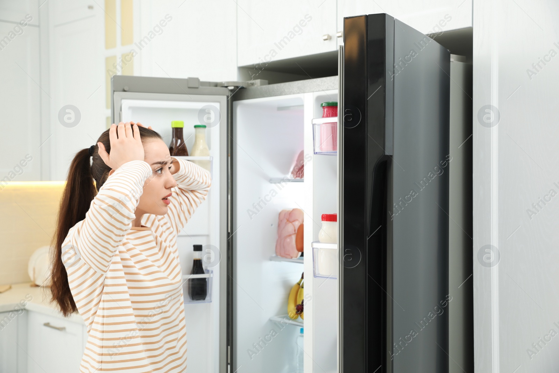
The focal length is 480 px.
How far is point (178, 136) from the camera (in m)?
1.599
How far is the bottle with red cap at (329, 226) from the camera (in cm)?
131.8
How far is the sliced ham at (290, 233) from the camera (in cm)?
180.4
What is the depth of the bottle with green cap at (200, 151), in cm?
161.5
